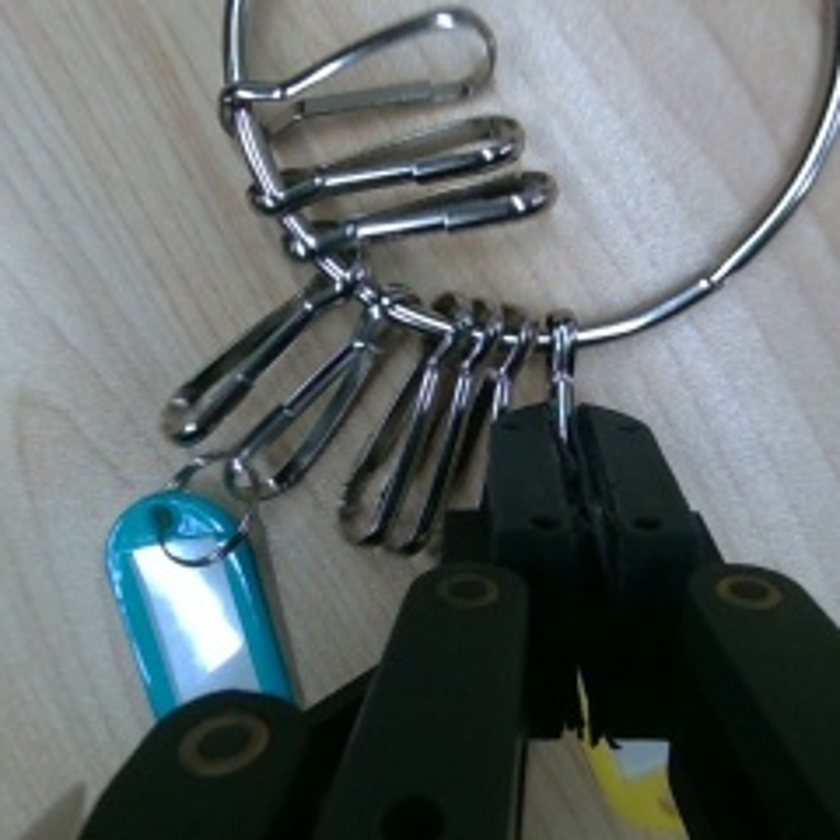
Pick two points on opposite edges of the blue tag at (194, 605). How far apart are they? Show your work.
Real span: about 2.1 cm
Endpoints: (128, 626), (262, 584)
Apparent span = sqrt((262 - 128)^2 + (626 - 584)^2) = 140 px
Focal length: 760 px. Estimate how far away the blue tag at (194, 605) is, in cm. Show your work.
Distance = focal length * real span / apparent span = 760 * 2.1 / 140 = 11.4 cm
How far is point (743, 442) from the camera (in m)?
0.115
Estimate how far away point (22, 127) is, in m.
0.111
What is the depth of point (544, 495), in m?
0.085
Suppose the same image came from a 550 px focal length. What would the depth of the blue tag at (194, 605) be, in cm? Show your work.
Distance = focal length * real span / apparent span = 550 * 2.1 / 140 = 8.2 cm
